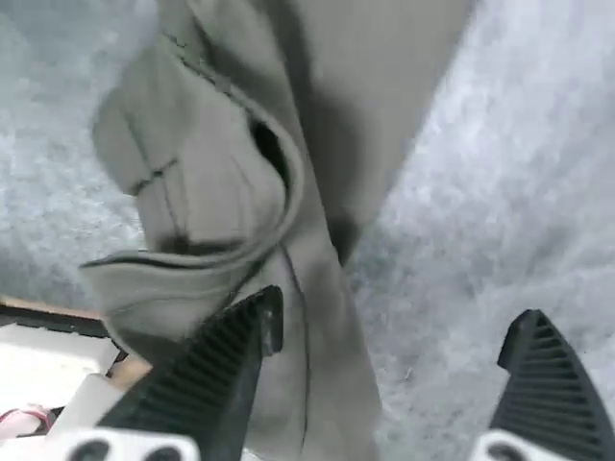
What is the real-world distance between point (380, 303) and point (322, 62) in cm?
10.6

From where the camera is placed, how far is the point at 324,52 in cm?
14.8

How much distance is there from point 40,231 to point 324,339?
0.13 m

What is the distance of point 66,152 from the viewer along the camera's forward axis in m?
0.17

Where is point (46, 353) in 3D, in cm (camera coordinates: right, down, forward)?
(-11.8, 5.9, 20.2)

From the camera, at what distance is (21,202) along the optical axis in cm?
18.2

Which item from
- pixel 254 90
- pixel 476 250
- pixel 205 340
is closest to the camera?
pixel 205 340

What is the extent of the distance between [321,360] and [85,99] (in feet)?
0.45

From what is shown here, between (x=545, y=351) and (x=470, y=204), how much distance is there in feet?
0.27

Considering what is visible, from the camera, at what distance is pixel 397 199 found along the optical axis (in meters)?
0.17

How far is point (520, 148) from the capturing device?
0.526 ft

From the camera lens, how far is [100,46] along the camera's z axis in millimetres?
151

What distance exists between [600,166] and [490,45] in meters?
0.06

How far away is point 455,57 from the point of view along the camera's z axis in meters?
0.15

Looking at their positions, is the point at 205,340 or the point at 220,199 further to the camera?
the point at 220,199

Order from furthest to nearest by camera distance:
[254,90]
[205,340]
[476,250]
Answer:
[476,250], [254,90], [205,340]

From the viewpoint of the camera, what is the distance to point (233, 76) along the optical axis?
0.492 ft

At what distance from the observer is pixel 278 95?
14.9 centimetres

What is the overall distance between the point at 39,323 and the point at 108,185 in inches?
3.41

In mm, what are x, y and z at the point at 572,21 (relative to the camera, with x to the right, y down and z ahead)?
(87, -66, 140)

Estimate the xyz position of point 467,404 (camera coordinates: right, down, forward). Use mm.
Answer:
(84, 91, 224)

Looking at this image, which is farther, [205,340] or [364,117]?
[364,117]
